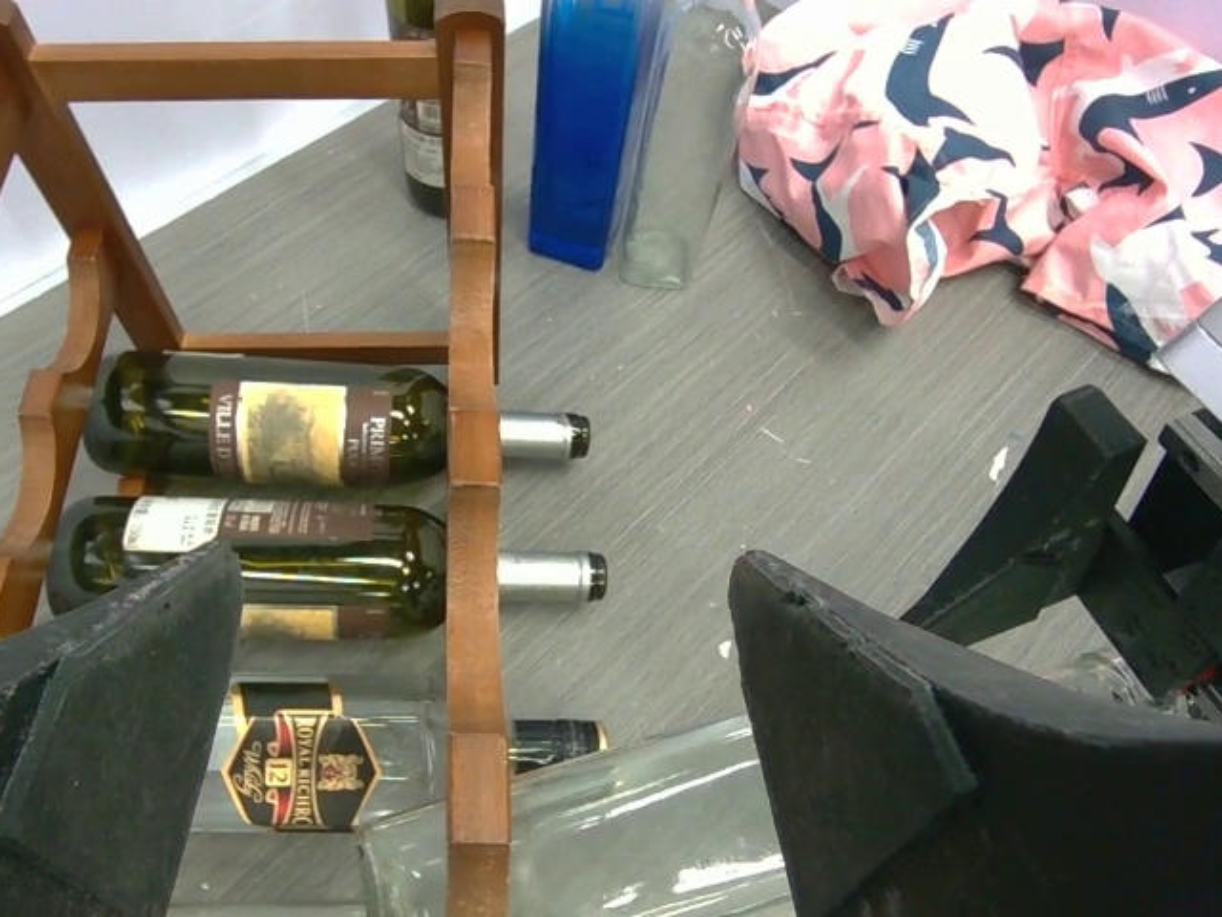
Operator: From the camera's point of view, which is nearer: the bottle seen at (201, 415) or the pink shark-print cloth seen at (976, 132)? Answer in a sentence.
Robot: Of the bottle seen at (201, 415) and the pink shark-print cloth seen at (976, 132), the shallower in depth is the bottle.
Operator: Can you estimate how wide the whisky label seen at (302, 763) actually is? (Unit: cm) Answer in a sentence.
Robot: The whisky label seen at (302, 763) has a width of 6.5cm.
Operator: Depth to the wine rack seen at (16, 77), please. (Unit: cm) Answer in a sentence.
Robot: The distance between the lens and the wine rack seen at (16, 77) is 35.2cm.
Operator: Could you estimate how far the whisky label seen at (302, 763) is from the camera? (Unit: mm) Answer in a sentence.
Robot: The distance between the lens and the whisky label seen at (302, 763) is 375mm.
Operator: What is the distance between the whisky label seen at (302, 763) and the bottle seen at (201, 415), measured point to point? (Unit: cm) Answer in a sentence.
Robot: The whisky label seen at (302, 763) and the bottle seen at (201, 415) are 19.8cm apart.
